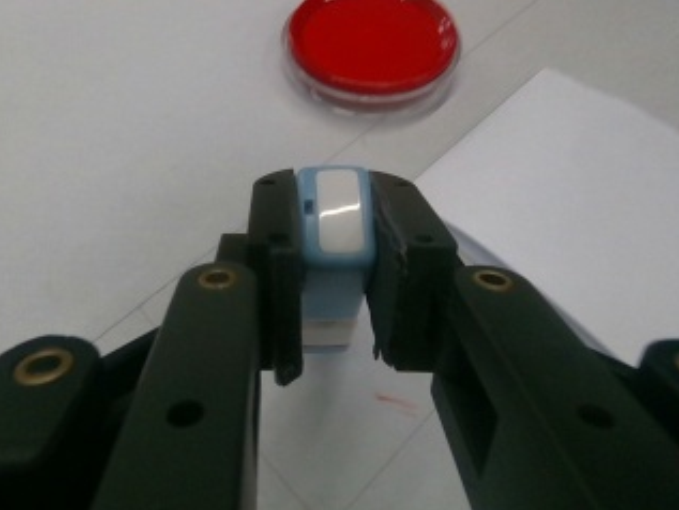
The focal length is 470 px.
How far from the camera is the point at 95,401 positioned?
0.06m

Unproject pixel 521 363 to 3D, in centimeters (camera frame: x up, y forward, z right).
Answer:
(-1.4, 6.3, 2.4)

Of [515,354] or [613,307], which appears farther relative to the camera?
[613,307]

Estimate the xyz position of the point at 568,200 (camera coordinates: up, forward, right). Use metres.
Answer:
(0.020, 0.179, 0.084)

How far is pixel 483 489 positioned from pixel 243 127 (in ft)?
0.54

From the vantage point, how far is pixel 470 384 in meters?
0.08

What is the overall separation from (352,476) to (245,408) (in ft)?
0.31

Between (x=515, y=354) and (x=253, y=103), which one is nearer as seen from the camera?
(x=515, y=354)

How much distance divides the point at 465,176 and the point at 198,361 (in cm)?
14.7

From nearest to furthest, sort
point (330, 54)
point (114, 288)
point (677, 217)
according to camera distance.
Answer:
point (114, 288) < point (677, 217) < point (330, 54)

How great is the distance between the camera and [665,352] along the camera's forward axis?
0.07 m

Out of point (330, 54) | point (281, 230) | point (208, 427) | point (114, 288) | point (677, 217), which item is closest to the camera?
point (208, 427)

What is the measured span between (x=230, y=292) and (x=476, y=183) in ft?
0.43

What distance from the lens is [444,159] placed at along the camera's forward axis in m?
0.19

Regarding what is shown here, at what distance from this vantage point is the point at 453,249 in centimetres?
8.7

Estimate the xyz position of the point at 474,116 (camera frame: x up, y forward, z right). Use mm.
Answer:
(60, 206, 58)

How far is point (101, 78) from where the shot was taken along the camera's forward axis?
0.673ft

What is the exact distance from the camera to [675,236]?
6.93 inches

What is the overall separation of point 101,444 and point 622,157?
0.671 feet

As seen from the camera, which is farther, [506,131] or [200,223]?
[506,131]

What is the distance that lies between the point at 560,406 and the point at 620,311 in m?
0.12

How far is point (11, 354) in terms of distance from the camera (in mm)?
59

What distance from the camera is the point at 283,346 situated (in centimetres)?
9.0
